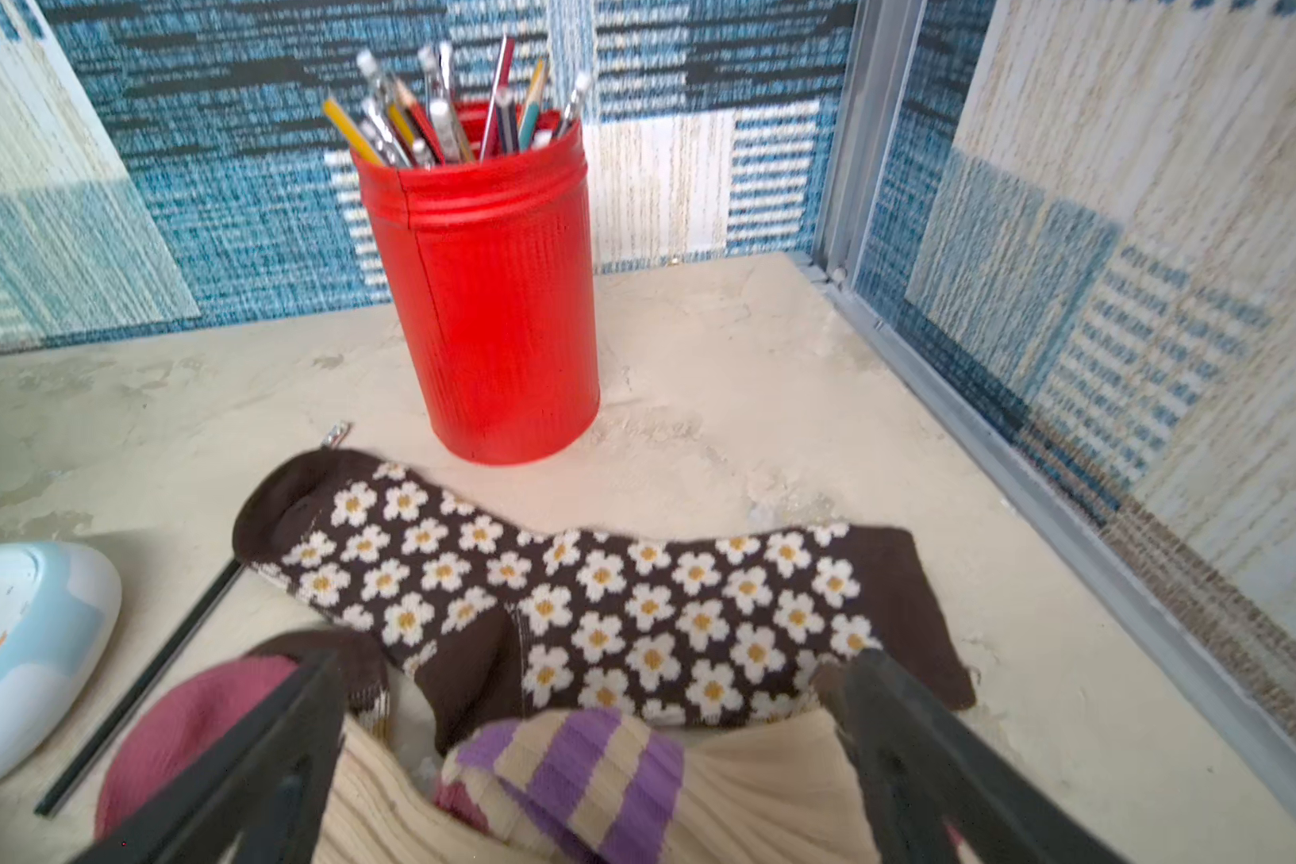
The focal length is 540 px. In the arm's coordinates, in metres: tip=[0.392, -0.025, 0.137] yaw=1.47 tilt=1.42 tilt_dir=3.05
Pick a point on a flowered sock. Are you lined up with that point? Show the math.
Flowered sock: pixel (582, 589)
Going straight down, the gripper lands at: (617, 849)
Error right in the image: about -0.014 m
Error up in the image: about 0.095 m
Image right, in the arm's axes = (cos(yaw), sin(yaw)) = (cos(1.47), sin(1.47)) = (0.101, 0.995)
Image up, in the arm's axes = (-sin(yaw), cos(yaw)) = (-0.995, 0.101)
Move = error right * image right + error up * image up = -0.014 * (0.101, 0.995) + 0.095 * (-0.995, 0.101) = (-0.096, -0.004) m
New position = tip + move = (0.392, -0.025) + (-0.096, -0.004) = (0.296, -0.029) m
Length of the move = sqrt((-0.096)^2 + (-0.004)^2) = 0.096 m
Lined up (within 0.02 m)? 0.096 >= 0.02, so no
